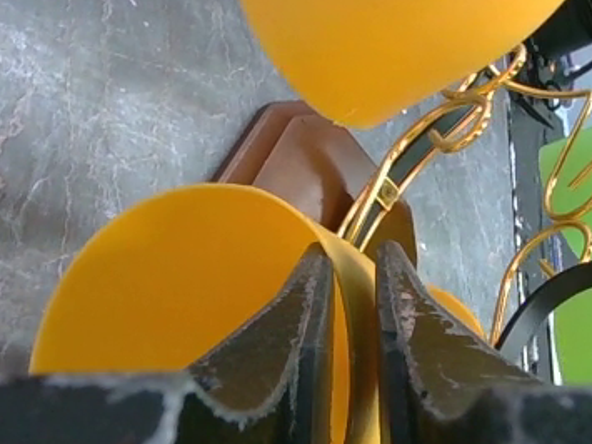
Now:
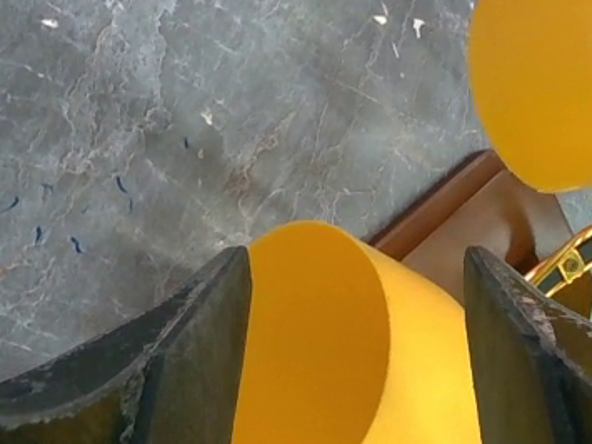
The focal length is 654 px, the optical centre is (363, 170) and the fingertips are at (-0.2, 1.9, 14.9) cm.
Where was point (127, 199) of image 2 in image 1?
out of view
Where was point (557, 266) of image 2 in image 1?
[374, 197]
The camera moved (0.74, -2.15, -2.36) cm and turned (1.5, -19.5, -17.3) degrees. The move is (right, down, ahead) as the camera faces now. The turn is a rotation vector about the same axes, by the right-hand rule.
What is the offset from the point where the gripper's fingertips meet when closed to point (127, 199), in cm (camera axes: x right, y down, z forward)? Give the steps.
Same point in image 1: out of view, so can't triangulate
Estimated depth ≈ 25.2 cm
Right of the camera = (x - centre x) × depth / focal length = (127 - 363) × 25.2 / 654 = -9.1 cm
Down from the camera = (y - centre y) × depth / focal length = (199 - 170) × 25.2 / 654 = 1.1 cm
Offset = (right, down, depth) - fingertips = (-9.1, 1.1, 25.2) - (-0.2, 1.9, 14.9) = (-8.9, -0.8, 10.3) cm
Is that point where the fingertips would close? no
